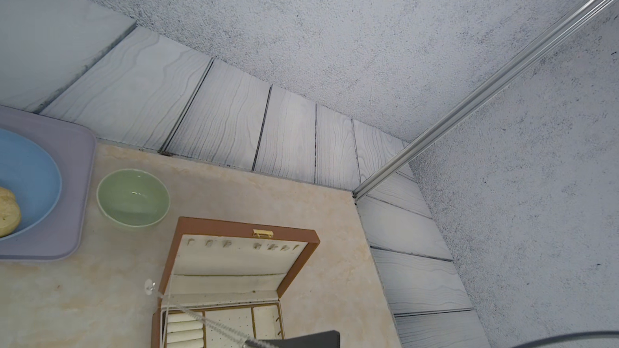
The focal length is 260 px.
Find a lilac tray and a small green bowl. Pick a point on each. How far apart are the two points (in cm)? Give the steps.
Lilac tray: pixel (49, 242), depth ≈ 42.6 cm
Small green bowl: pixel (133, 196), depth ≈ 51.5 cm
Offset in the image plane ≈ 11.1 cm
Depth offset = 51.5 - 42.6 = 8.9 cm
Straight-line distance = √(offset in the image plane² + depth offset²) = √(11.1² + 8.9²) = 14.2 cm
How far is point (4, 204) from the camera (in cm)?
38.6
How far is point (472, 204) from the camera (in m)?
0.72
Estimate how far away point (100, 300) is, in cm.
43.3
